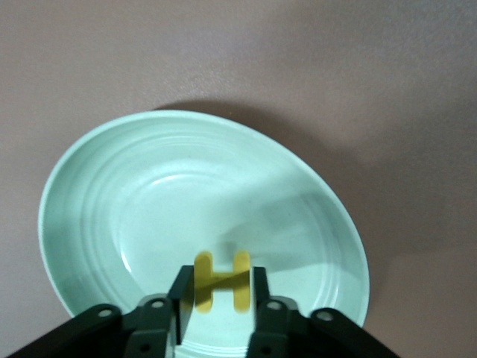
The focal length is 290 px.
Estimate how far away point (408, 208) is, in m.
0.16
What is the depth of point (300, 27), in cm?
13.7
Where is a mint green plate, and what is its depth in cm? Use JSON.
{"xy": [158, 188], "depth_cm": 17.7}
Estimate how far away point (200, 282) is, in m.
0.15
